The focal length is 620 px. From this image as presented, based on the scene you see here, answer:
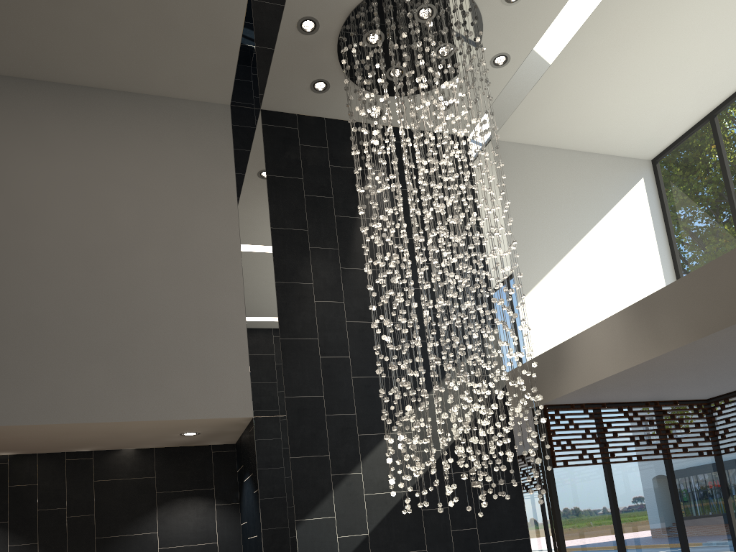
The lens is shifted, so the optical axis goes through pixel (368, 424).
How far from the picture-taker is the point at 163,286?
5.48 meters

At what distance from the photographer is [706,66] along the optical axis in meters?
6.26

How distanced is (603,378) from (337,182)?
3.24m

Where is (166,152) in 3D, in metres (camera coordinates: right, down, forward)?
(-1.87, -2.53, 5.76)

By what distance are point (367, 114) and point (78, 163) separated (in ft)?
8.75

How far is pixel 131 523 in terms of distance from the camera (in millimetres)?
6192

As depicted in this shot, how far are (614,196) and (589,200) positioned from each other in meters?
0.40

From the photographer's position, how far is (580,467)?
6.49 meters

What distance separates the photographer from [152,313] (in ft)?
17.7

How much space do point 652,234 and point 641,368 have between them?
10.4 feet

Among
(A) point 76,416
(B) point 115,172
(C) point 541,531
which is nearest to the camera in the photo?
(A) point 76,416

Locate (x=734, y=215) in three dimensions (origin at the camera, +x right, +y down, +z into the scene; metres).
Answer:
(4.00, -2.28, 6.76)

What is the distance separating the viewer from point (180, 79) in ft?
18.6

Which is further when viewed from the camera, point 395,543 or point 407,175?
point 395,543

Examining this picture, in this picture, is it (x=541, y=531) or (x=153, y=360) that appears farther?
(x=541, y=531)

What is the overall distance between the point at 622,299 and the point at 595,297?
15.0 inches

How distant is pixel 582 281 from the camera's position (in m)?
7.04

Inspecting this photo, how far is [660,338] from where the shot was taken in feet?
15.9

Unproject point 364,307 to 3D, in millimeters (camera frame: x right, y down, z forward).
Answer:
(-32, -1154, 6082)

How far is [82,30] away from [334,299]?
2988 millimetres

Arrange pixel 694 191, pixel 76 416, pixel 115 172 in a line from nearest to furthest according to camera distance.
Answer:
pixel 76 416 < pixel 115 172 < pixel 694 191

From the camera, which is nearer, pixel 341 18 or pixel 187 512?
pixel 341 18

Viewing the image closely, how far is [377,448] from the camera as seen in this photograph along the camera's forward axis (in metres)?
5.81
